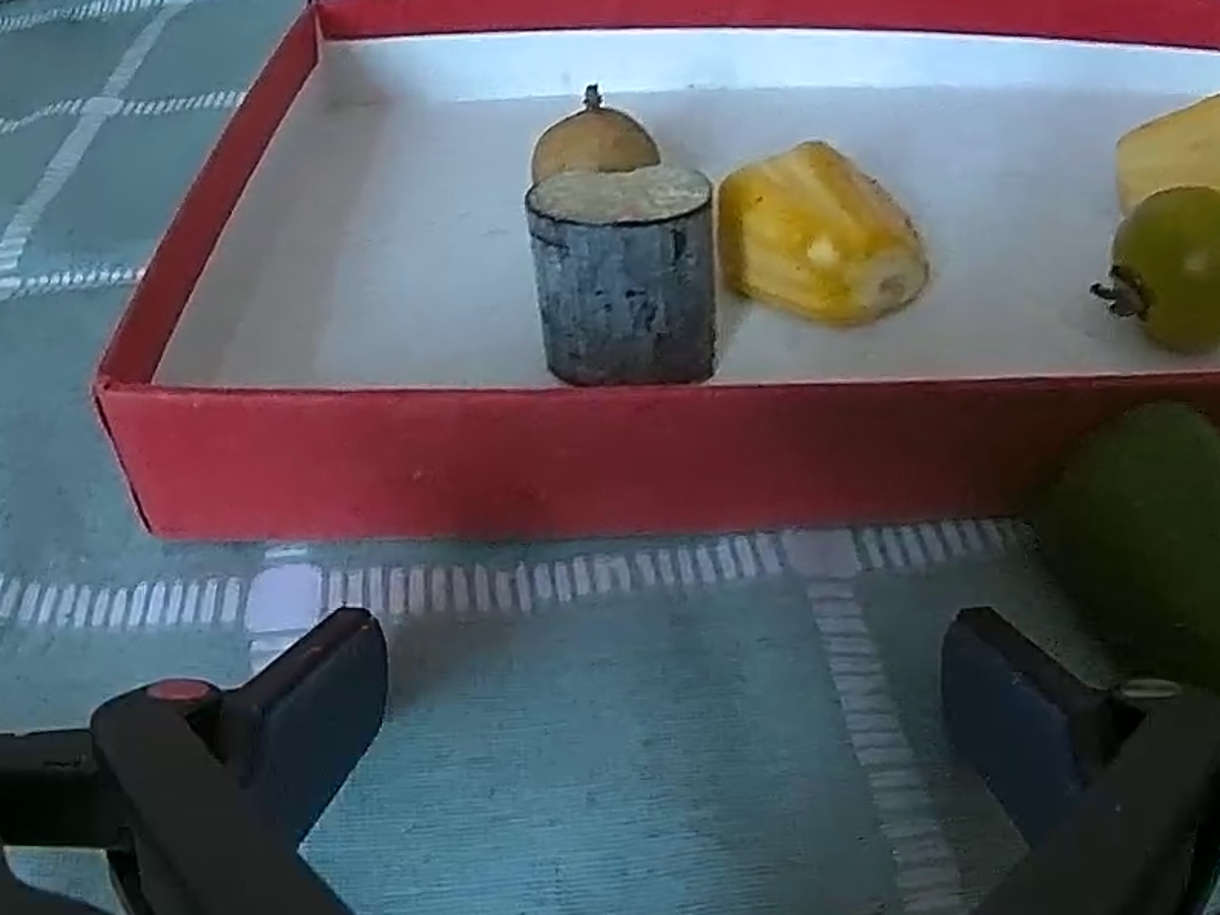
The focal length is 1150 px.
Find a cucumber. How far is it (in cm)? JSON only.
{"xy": [1168, 539], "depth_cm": 15.5}
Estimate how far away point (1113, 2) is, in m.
0.332
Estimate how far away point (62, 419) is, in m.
0.211
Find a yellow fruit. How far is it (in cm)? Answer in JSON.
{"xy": [818, 241], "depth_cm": 22.4}
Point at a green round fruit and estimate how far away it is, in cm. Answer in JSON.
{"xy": [1194, 263], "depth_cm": 22.0}
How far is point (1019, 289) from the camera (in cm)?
25.0
